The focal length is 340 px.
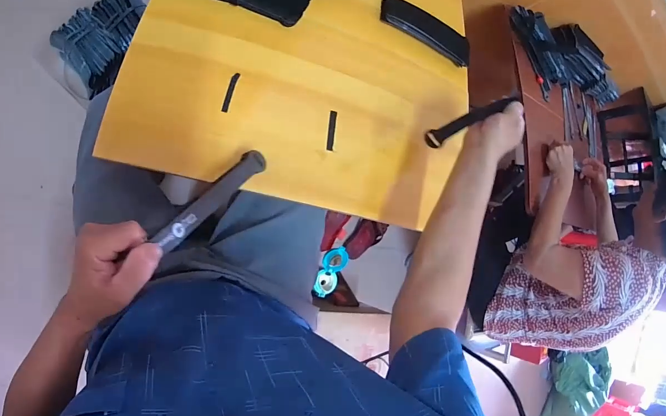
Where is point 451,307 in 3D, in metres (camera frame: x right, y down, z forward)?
(0.146, 0.118, 0.385)

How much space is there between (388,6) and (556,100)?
1.896 ft

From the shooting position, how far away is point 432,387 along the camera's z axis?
280 millimetres

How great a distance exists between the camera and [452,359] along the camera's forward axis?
0.306 meters

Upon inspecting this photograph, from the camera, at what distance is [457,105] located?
61.6 centimetres

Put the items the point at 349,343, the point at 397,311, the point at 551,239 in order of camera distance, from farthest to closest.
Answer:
the point at 349,343
the point at 551,239
the point at 397,311

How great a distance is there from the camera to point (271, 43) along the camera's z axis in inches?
18.23

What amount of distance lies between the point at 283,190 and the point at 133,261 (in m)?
0.245

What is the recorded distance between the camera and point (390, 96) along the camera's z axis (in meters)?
0.540

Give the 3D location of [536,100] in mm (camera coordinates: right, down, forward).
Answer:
(514, -261, 712)

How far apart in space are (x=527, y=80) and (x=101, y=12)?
3.560 feet

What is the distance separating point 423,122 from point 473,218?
8.97 inches

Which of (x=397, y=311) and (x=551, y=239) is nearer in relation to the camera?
(x=397, y=311)

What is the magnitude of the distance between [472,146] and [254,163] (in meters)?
0.288

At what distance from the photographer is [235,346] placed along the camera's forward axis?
30.4 cm

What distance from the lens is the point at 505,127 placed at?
17.06 inches

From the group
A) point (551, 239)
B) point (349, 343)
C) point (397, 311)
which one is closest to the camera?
point (397, 311)

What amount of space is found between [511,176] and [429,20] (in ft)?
2.924

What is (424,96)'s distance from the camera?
0.573m

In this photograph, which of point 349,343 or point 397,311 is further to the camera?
point 349,343

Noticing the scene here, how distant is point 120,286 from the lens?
0.788ft

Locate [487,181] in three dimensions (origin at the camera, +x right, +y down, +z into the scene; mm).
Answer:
(205, -34, 420)
